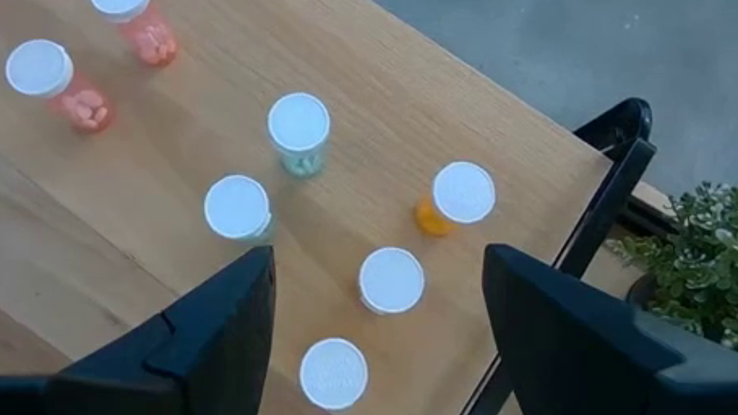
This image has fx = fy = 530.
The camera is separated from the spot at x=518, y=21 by 55.9 inches.
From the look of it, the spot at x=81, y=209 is 10.5 inches from the camera.
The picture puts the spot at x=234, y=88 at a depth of 11.2 inches.
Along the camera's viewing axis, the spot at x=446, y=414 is 10.6 inches out.
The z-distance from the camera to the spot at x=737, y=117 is 57.4 inches.
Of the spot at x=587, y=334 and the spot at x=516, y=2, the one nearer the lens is the spot at x=587, y=334.
